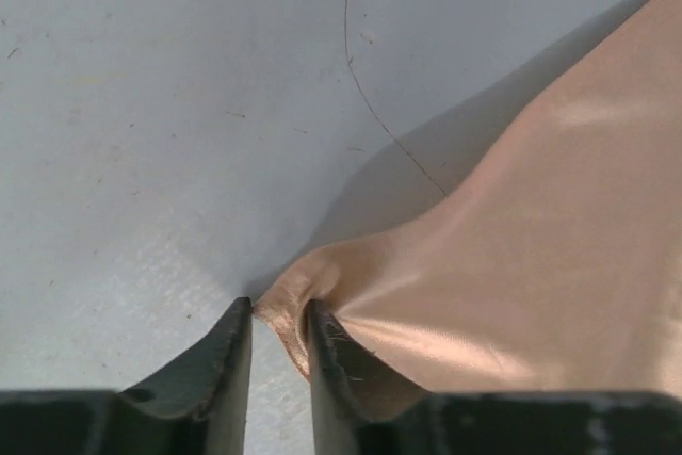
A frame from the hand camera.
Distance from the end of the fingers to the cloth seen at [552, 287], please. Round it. 3 in.
